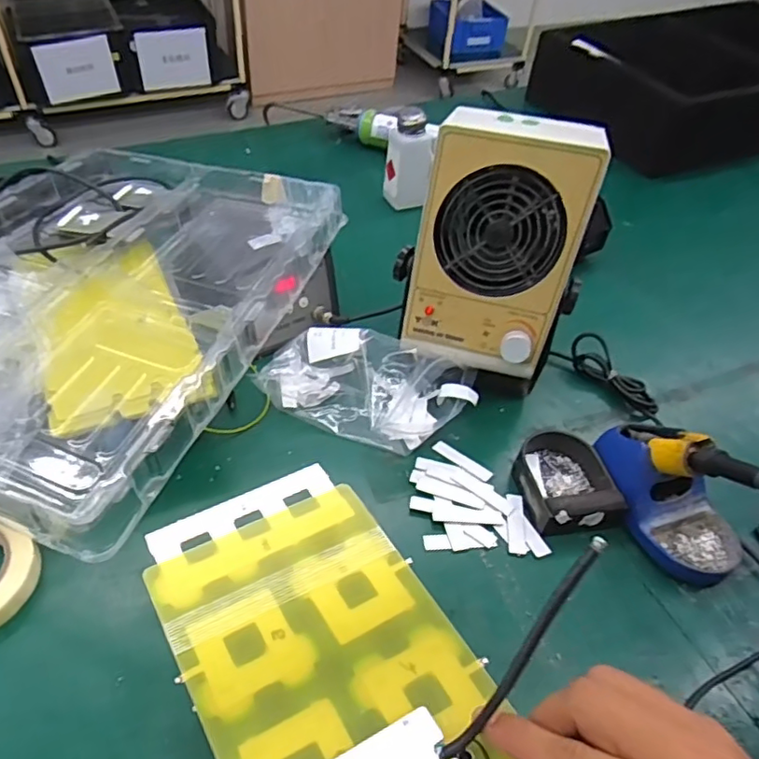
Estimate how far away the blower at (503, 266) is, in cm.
58.0
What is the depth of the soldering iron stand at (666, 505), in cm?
51.3
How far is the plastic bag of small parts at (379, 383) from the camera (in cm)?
60.9
